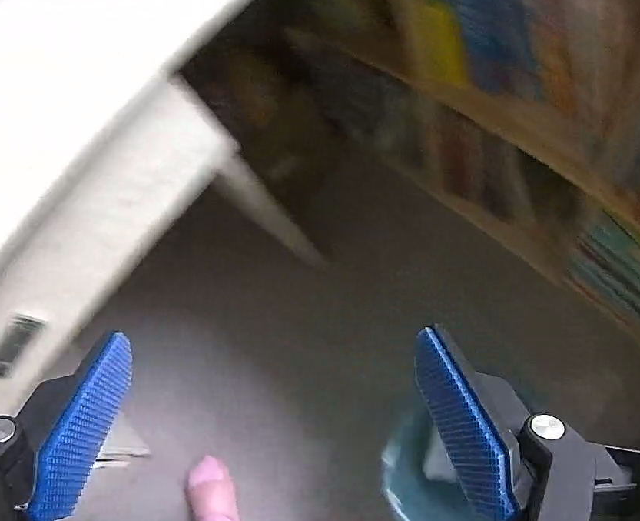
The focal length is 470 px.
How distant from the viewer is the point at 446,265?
947 mm

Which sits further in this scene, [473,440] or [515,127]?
[515,127]

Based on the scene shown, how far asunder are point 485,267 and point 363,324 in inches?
10.81

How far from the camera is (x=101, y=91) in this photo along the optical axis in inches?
10.32

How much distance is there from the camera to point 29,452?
67 mm

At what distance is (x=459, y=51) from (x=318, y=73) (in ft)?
1.149

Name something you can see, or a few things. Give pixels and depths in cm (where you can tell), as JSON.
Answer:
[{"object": "white desk", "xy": [82, 83], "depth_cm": 27.0}, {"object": "bookshelf", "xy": [574, 83]}]

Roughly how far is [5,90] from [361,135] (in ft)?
2.643

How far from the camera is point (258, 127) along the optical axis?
0.790m

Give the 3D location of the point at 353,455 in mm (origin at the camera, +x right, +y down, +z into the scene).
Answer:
(73, 384, 879)

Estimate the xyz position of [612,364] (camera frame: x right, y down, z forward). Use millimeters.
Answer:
(580, 215, 789)

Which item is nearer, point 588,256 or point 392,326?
point 588,256

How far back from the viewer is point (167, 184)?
41.2cm

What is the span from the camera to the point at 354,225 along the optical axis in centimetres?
102.3

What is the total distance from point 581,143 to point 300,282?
0.649 metres

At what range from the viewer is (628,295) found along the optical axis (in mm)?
687

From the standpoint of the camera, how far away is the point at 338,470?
2.871 ft

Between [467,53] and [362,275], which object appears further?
[362,275]
